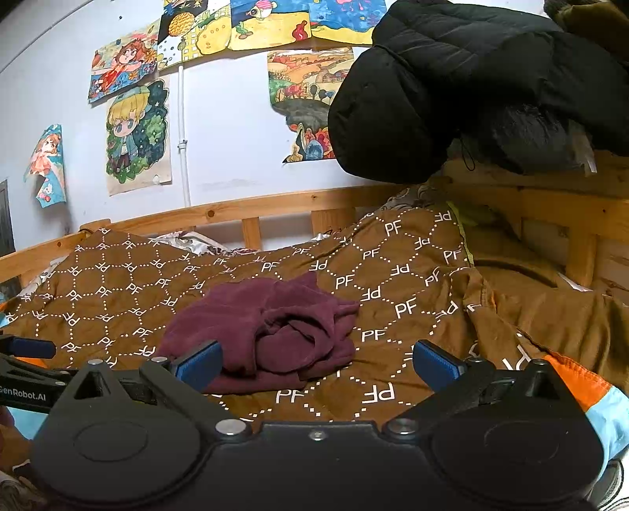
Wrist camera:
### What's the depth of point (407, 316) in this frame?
Point (407, 316) sits about 38.5 centimetres away.

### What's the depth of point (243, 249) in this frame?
Point (243, 249) sits about 78.0 centimetres away.

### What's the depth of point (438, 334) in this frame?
Point (438, 334) sits about 31.0 centimetres away.

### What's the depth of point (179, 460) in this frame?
Point (179, 460) sits about 4.1 centimetres away.

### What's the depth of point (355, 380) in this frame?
Point (355, 380) sits about 30.6 centimetres away.

